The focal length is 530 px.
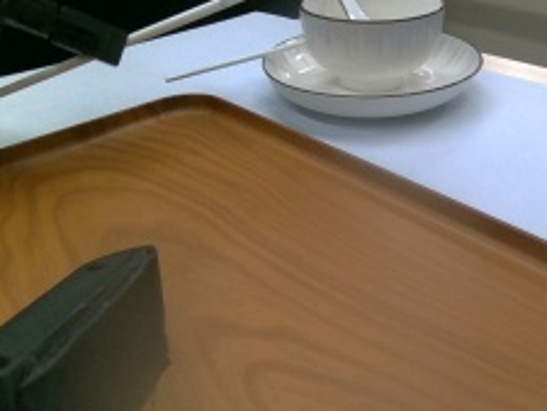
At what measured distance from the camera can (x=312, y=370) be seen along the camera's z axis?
210 millimetres

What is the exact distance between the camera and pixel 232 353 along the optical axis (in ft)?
0.732

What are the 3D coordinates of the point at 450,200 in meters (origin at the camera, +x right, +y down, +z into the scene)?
(0.098, -0.003, 0.282)

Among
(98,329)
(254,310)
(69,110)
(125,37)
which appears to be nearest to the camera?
(98,329)

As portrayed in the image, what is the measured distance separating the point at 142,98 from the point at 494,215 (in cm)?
31.3

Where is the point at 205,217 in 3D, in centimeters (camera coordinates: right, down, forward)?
(-3.7, 0.7, 30.7)

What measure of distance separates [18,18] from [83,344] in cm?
30.7

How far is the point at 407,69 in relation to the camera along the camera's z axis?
1.303ft

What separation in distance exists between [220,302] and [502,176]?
197 millimetres

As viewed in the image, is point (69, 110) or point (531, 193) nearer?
point (531, 193)

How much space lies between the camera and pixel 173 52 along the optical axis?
1.877 feet

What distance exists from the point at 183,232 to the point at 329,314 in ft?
0.335

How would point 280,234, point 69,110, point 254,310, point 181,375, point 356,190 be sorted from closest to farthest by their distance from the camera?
point 181,375, point 254,310, point 280,234, point 356,190, point 69,110

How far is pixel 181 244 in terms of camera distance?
0.289m

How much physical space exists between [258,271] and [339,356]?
67mm

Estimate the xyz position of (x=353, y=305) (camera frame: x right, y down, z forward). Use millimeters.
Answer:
(37, 45, 237)

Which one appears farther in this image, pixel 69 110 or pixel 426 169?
pixel 69 110

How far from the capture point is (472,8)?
1.599 m

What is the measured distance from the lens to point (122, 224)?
31.0cm

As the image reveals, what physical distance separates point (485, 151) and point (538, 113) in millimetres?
81

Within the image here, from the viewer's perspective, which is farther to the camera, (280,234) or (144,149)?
(144,149)

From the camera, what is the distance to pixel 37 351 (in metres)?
0.065

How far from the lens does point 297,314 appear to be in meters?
0.237
